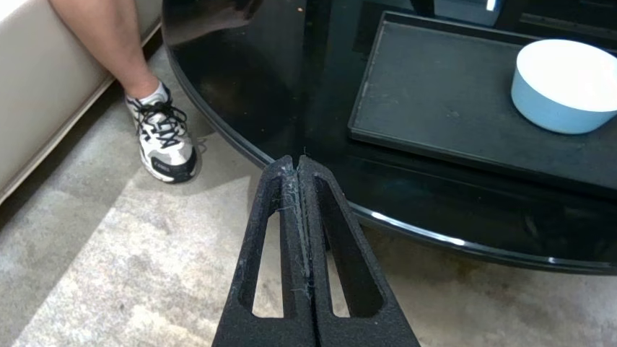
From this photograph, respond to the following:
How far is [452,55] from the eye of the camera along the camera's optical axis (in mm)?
631

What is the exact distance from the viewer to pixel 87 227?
0.933 metres

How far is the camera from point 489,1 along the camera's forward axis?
2.433 ft

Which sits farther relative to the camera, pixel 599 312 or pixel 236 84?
pixel 599 312

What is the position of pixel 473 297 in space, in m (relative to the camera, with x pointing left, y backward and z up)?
(-0.299, -0.891, -0.231)

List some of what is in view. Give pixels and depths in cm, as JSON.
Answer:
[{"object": "shoe", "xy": [164, 141], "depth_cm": 96.0}]

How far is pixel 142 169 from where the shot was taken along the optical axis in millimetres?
1045

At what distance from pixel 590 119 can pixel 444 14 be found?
0.904 ft

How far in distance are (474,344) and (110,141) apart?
894mm

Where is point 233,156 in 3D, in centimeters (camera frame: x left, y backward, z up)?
(17.9, -108.5, 3.6)

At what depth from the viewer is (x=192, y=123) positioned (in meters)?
1.155

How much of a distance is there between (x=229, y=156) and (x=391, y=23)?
0.537m

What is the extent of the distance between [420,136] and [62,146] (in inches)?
35.54

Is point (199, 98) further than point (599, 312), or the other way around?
point (599, 312)

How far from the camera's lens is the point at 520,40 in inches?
25.67

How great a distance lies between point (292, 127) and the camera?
0.526 metres

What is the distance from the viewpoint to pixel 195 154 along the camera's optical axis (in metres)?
1.044
